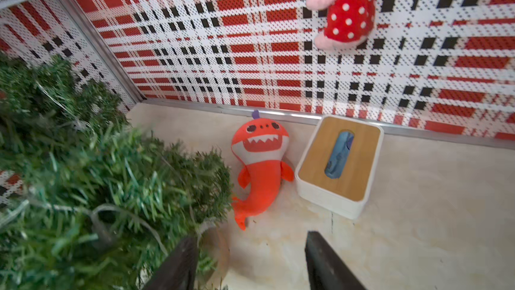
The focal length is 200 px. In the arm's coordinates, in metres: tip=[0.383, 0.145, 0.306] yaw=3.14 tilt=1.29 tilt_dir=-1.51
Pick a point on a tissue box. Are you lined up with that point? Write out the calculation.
Tissue box: at (341, 165)
Going straight down, the gripper lands: below the image
Offset right in the image ≈ 0.129 m
Offset up in the image ≈ 0.208 m
Image right, in the arm's axes = (cos(yaw), sin(yaw)) = (cos(3.14), sin(3.14)) = (-1.000, 0.002)
Image up, in the arm's axes = (-sin(yaw), cos(yaw)) = (-0.002, -1.000)
Move = offset right × image right + offset up × image up = 0.129 × (-1.000, 0.002) + 0.208 × (-0.002, -1.000) = (-0.129, -0.208) m
Goal = tip + move = (0.383, 0.145) + (-0.129, -0.208) = (0.254, -0.063) m
Distance to move = √((-0.129)² + (-0.208)²) = 0.245 m
Lined up (within 0.02 m)? 0.245 ≥ 0.02, so no
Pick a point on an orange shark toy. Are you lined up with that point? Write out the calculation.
Orange shark toy: at (260, 165)
Going straight down, the gripper lands: below the image
Offset right in the image ≈ -0.021 m
Offset up in the image ≈ 0.222 m
Image right, in the arm's axes = (cos(yaw), sin(yaw)) = (cos(3.14), sin(3.14)) = (-1.000, 0.002)
Image up, in the arm's axes = (-sin(yaw), cos(yaw)) = (-0.002, -1.000)
Move = offset right × image right + offset up × image up = -0.021 × (-1.000, 0.002) + 0.222 × (-0.002, -1.000) = (0.021, -0.222) m
Goal = tip + move = (0.383, 0.145) + (0.021, -0.222) = (0.404, -0.077) m
Distance to move = √(0.021² + (-0.222)²) = 0.223 m
Lined up (within 0.02 m)? 0.223 ≥ 0.02, so no
